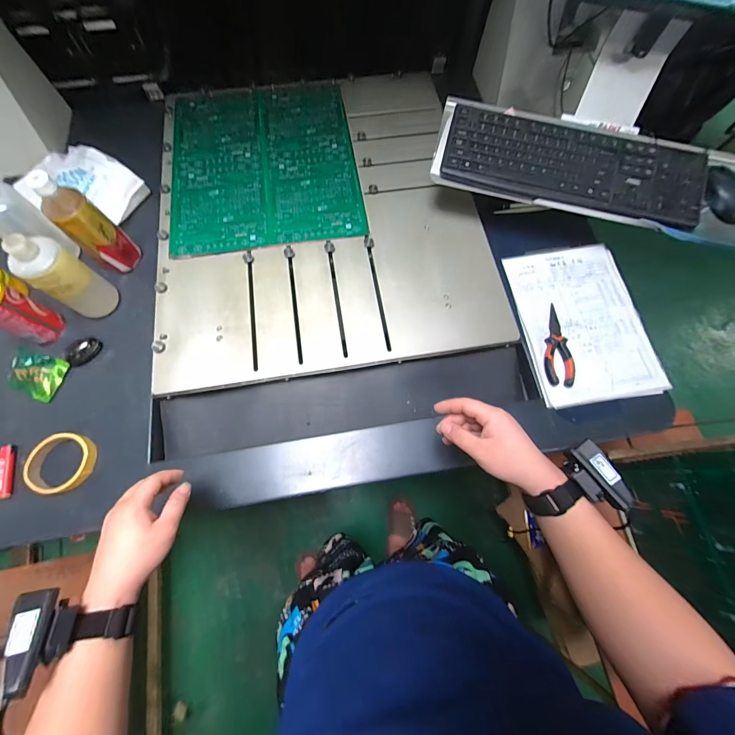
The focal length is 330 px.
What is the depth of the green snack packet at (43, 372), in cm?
55.7
